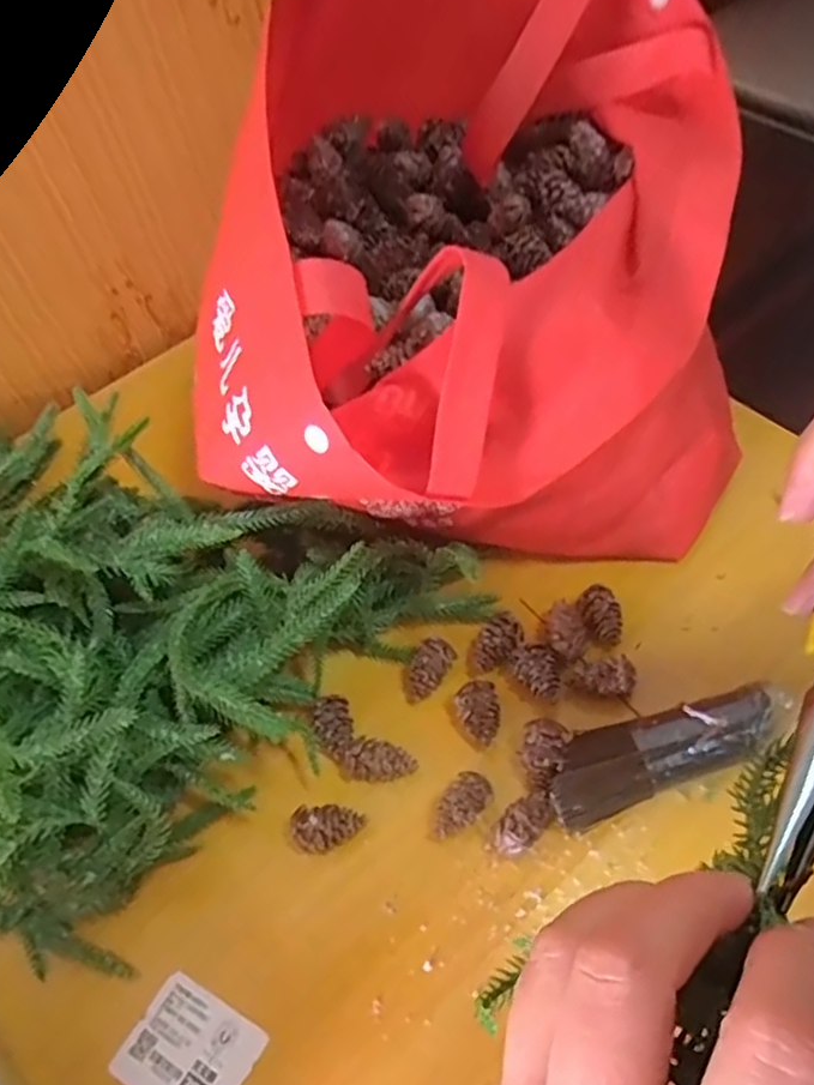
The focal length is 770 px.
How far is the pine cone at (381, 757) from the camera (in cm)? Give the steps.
Opposite edges: (338, 752), (415, 771)
Real size ≈ 4.1 cm
Size in pixels = √((415 − 338)² + (771 − 752)²) = 79 px
Distance = focal length × real size / size in pixels = 770 × 4.1 / 79 = 40.0 cm
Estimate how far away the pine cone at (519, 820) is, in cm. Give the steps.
Opposite edges: (547, 795), (498, 853)
Real size ≈ 3.7 cm
Size in pixels = √((547 − 498)² + (853 − 795)²) = 76 px
Distance = focal length × real size / size in pixels = 770 × 3.7 / 76 = 37.5 cm
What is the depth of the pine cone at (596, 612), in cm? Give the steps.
Opposite edges: (590, 586), (614, 647)
Real size ≈ 3.7 cm
Size in pixels = √((614 − 590)² + (647 − 586)²) = 66 px
Distance = focal length × real size / size in pixels = 770 × 3.7 / 66 = 43.2 cm
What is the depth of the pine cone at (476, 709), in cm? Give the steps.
Opposite edges: (477, 679), (478, 746)
Real size ≈ 3.6 cm
Size in pixels = √((478 − 477)² + (746 − 679)²) = 67 px
Distance = focal length × real size / size in pixels = 770 × 3.6 / 67 = 41.4 cm
